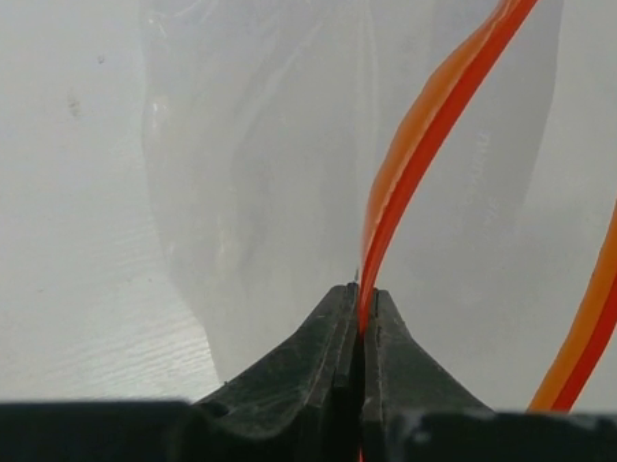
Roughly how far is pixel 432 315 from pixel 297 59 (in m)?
0.19

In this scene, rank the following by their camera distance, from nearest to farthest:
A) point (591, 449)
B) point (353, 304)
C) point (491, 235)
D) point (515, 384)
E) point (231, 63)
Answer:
point (591, 449) < point (353, 304) < point (515, 384) < point (491, 235) < point (231, 63)

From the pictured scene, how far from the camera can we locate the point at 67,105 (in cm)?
38.4

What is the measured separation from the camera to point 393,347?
0.333 ft

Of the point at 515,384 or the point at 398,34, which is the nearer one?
the point at 515,384

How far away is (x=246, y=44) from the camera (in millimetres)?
395

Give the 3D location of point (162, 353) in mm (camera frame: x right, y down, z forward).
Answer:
(-80, 68, 341)

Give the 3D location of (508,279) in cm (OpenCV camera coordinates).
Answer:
(12.2, 2.9, 34.9)

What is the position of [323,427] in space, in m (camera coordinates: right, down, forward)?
(0.002, 0.026, 0.079)

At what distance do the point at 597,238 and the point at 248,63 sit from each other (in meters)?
0.25

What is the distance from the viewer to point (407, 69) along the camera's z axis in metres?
0.39

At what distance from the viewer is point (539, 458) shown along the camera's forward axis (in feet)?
0.10

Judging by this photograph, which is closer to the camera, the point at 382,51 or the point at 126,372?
the point at 126,372

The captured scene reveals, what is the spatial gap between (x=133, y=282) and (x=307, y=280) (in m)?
0.10

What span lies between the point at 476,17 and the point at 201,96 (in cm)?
19.3

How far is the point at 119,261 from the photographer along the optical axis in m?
0.36

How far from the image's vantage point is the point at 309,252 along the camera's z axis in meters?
0.36

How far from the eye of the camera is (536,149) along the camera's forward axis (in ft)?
1.22

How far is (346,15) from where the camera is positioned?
0.40 meters

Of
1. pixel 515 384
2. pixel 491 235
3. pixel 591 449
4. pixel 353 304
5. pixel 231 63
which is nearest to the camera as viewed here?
pixel 591 449

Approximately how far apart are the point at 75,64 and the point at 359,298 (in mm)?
322

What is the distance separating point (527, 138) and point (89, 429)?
379 millimetres

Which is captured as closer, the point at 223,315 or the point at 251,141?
the point at 223,315
